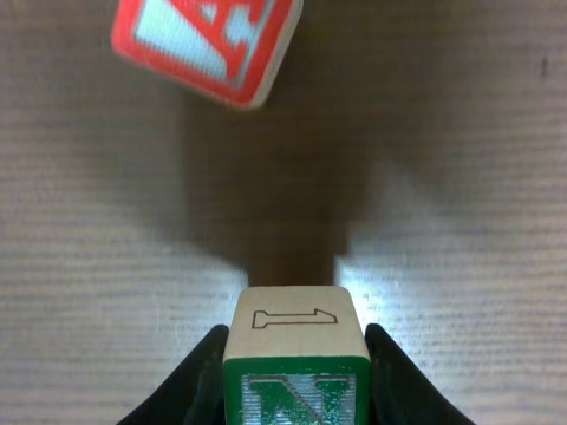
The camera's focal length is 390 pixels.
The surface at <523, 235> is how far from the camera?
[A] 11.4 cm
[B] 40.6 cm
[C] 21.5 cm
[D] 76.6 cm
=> A
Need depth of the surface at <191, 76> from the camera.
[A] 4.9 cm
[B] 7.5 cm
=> B
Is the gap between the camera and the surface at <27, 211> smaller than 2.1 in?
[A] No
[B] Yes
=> A
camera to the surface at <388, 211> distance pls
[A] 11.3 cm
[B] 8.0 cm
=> A
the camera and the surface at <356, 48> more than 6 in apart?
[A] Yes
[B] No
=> B
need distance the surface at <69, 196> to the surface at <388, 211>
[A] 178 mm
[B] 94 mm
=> B
